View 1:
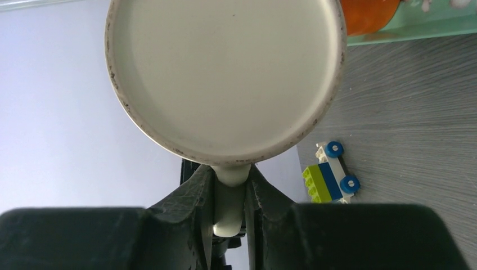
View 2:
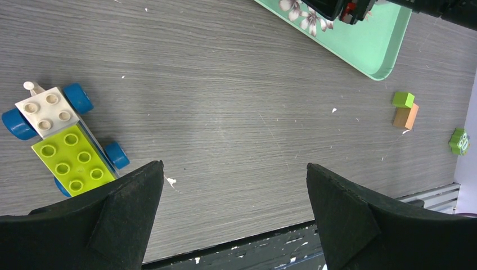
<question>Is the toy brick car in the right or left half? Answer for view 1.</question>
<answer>Right</answer>
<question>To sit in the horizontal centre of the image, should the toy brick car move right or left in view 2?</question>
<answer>Right</answer>
